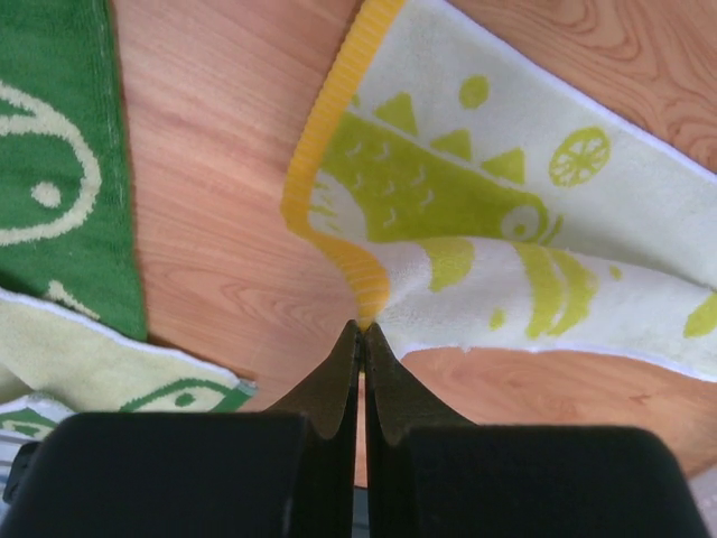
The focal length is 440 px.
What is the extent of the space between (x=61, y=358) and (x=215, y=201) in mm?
132

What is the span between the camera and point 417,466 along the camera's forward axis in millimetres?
33

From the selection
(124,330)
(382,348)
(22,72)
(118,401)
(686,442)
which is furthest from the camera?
(686,442)

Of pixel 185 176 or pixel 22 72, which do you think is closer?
pixel 22 72

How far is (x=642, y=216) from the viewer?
265 millimetres

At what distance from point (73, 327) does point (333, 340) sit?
15.0 cm

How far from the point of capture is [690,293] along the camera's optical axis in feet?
0.982

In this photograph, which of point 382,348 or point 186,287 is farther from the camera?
point 186,287

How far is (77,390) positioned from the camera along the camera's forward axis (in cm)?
26.0

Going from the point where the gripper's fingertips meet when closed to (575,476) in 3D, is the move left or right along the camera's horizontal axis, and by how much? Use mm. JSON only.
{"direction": "right", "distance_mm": 16}

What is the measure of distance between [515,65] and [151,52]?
16.0cm

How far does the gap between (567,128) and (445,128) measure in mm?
65

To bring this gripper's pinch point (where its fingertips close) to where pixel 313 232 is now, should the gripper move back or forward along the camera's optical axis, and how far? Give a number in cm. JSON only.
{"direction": "forward", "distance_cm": 8.4}

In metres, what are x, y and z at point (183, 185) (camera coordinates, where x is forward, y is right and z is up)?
(0.214, -0.090, 0.043)

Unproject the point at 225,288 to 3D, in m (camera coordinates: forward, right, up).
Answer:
(0.254, -0.082, -0.009)

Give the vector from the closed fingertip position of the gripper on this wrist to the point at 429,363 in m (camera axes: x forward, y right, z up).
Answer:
(0.170, 0.047, -0.046)

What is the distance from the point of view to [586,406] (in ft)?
1.265

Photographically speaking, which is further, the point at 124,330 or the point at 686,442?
the point at 686,442

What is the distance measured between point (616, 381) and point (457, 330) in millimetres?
227

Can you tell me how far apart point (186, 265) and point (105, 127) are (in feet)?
0.267

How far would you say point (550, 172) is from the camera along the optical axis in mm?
236

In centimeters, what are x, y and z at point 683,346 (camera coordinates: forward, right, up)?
(31.8, 23.4, -5.5)

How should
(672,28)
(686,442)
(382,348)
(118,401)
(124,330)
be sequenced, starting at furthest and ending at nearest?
1. (686,442)
2. (118,401)
3. (124,330)
4. (672,28)
5. (382,348)

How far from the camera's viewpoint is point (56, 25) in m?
0.162

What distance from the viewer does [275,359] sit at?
29.3 cm

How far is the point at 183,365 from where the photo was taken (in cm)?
27.8

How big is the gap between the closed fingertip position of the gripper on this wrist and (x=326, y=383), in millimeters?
60
